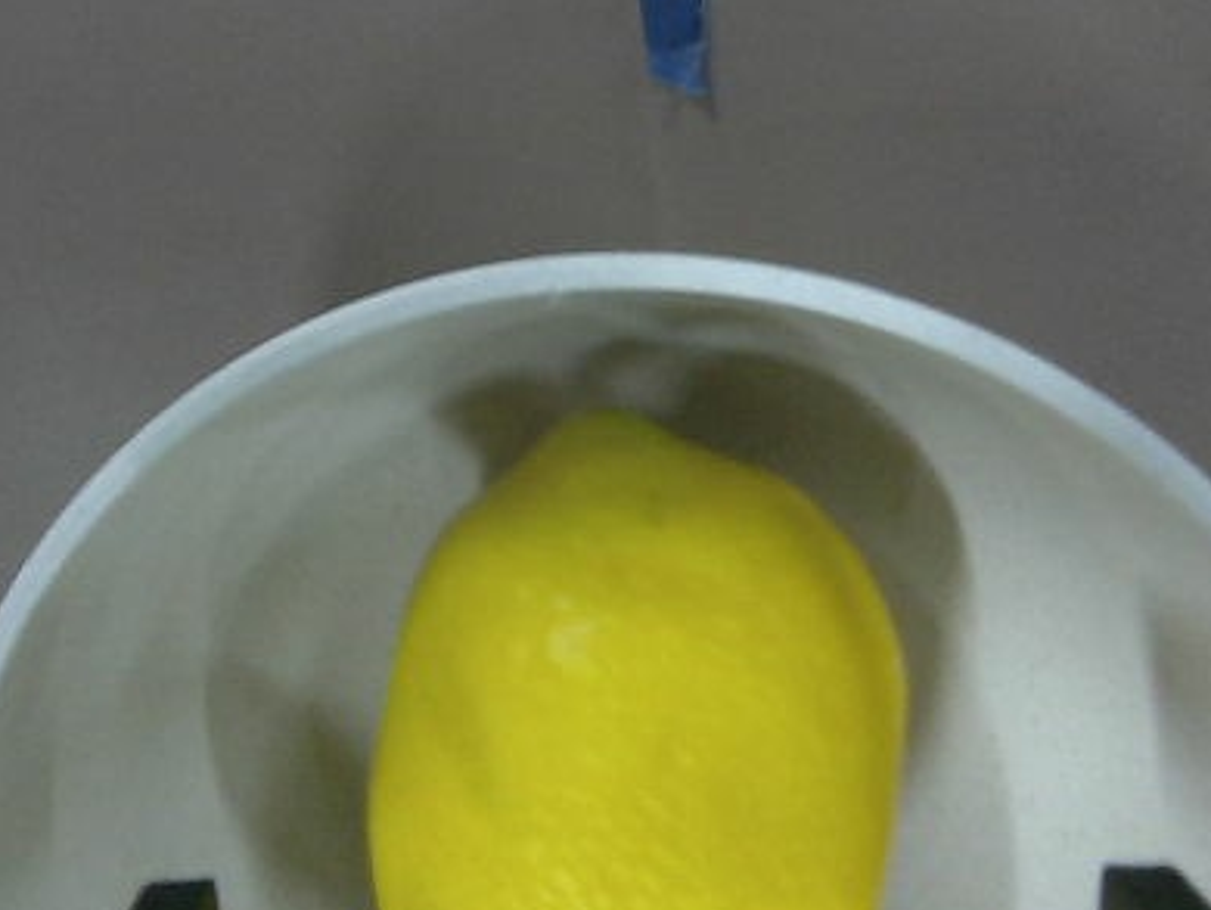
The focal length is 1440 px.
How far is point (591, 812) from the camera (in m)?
0.152
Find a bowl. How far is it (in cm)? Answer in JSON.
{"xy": [169, 545], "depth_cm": 16.3}
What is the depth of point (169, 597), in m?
0.172
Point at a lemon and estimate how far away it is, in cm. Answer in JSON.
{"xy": [634, 778], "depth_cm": 15.1}
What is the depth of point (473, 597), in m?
0.162
